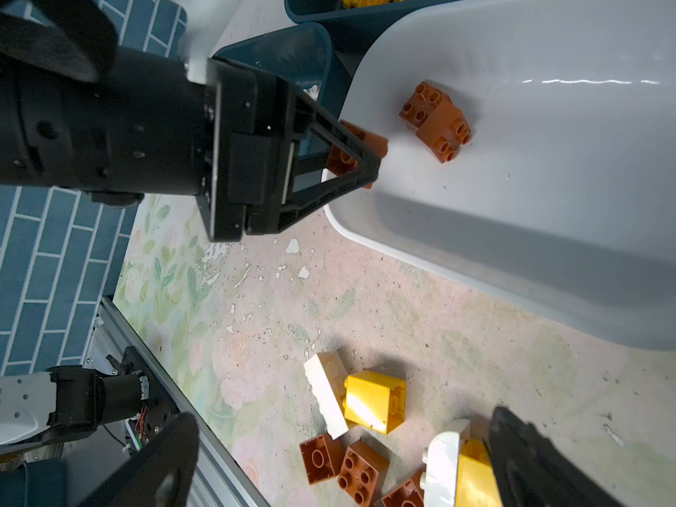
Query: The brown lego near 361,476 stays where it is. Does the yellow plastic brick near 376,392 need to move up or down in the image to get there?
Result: down
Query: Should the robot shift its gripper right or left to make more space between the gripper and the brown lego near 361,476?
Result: left
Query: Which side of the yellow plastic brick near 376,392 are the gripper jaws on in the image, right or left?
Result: left
